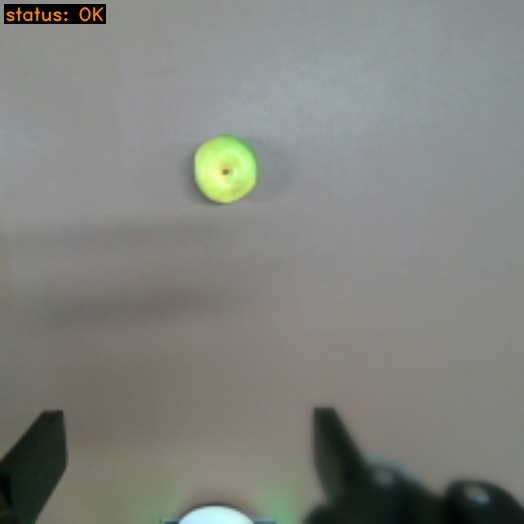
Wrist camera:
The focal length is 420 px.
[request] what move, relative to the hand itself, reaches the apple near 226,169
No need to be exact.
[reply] 2 centimetres right / 13 centimetres up / 34 centimetres forward.
